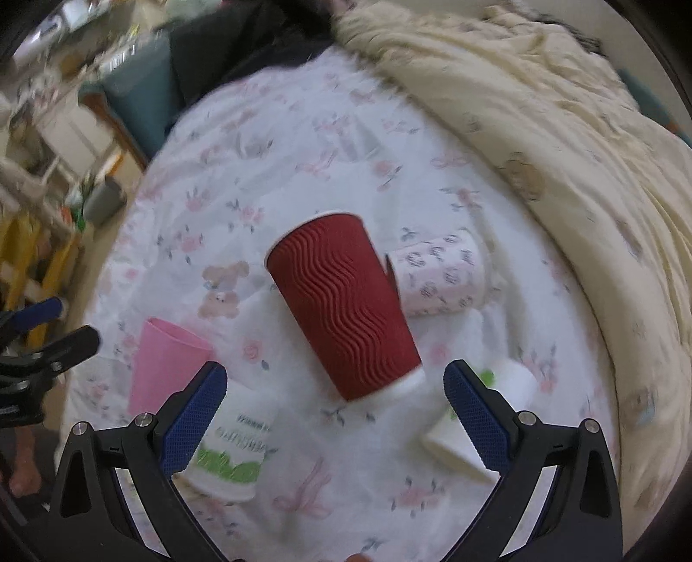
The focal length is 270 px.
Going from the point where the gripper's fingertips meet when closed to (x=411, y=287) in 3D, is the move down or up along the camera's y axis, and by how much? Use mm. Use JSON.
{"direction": "up", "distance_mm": 37}

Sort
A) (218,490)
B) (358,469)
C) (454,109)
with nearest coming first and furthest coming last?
1. (218,490)
2. (358,469)
3. (454,109)

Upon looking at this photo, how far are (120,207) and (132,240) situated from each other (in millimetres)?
1272

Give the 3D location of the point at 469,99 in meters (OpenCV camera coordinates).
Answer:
(0.174, -0.244, 0.248)

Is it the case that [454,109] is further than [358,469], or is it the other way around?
[454,109]

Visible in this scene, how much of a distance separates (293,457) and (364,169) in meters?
0.307

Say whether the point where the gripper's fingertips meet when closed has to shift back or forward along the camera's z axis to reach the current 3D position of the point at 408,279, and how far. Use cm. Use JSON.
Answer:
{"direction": "forward", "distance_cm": 5.5}

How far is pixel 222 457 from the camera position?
5.41 inches

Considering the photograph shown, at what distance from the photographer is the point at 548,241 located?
0.217 metres

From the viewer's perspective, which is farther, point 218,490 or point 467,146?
point 467,146

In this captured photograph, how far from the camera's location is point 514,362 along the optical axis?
157 millimetres

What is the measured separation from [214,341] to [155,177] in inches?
10.79

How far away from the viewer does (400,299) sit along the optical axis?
0.186 meters

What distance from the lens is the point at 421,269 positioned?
0.183 m

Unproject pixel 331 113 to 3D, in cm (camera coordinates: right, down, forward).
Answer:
(-0.5, -26.1, 33.7)

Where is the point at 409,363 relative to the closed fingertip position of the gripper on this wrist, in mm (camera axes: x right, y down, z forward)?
(47, 12, 32)

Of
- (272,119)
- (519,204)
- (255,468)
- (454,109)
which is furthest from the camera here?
(272,119)

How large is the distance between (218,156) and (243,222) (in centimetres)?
14.5

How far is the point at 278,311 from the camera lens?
238 millimetres

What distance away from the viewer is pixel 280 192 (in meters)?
0.288

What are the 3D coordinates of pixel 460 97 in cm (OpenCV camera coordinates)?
(16.6, -25.3, 25.6)

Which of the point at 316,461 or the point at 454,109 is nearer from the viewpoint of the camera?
the point at 316,461

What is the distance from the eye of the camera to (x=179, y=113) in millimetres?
360

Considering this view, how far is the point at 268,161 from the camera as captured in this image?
0.309m

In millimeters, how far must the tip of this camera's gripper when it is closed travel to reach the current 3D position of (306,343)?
99

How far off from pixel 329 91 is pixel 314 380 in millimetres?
447

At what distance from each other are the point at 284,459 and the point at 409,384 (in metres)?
0.124
